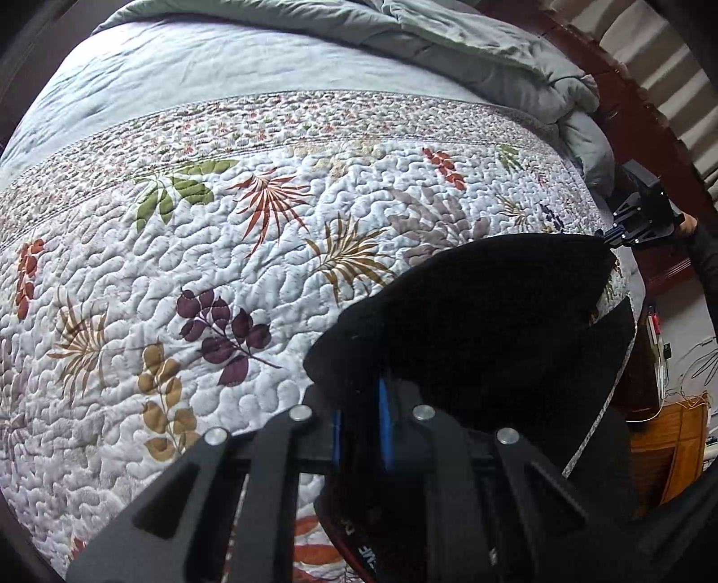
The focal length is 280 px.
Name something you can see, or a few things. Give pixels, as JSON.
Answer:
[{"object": "orange wooden cabinet", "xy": [673, 443]}, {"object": "black pants", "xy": [484, 323]}, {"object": "crumpled grey-green duvet", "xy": [448, 40]}]

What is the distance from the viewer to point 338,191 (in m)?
0.302

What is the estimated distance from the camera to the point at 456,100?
518mm

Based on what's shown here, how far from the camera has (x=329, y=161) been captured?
320 millimetres

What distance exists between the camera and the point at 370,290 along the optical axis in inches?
10.50

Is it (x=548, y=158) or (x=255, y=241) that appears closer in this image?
(x=255, y=241)

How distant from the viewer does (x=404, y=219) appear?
0.313 metres

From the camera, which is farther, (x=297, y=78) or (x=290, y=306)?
(x=297, y=78)

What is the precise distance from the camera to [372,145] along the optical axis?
1.183 ft

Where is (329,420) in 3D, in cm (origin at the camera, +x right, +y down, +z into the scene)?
(-1.0, 4.1, 8.4)

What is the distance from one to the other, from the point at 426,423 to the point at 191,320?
203 mm

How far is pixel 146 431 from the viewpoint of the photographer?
0.484ft

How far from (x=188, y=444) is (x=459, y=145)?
22.92 inches

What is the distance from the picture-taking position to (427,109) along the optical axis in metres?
0.464

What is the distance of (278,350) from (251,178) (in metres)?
0.193

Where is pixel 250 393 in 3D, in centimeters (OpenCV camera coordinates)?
(-8.8, 7.8, 19.6)

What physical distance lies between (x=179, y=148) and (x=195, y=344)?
0.255m

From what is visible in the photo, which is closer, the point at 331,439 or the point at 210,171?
the point at 331,439
